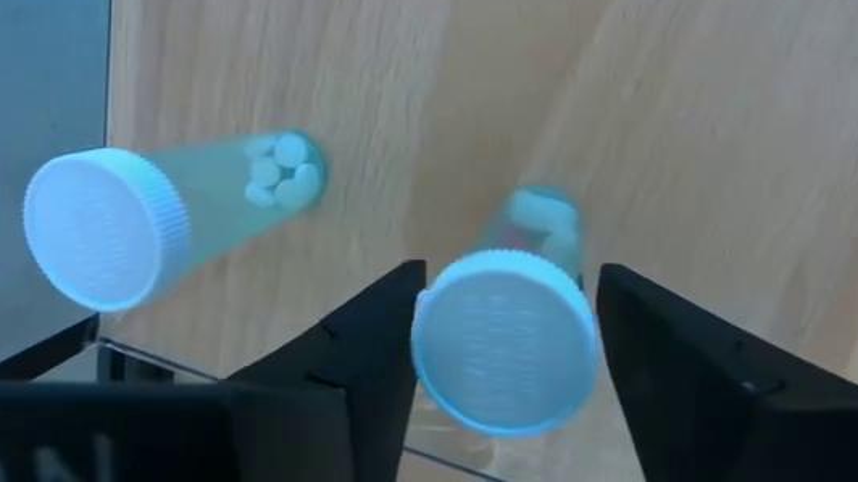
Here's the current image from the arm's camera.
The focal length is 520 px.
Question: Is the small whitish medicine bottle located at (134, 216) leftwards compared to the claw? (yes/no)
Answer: Yes

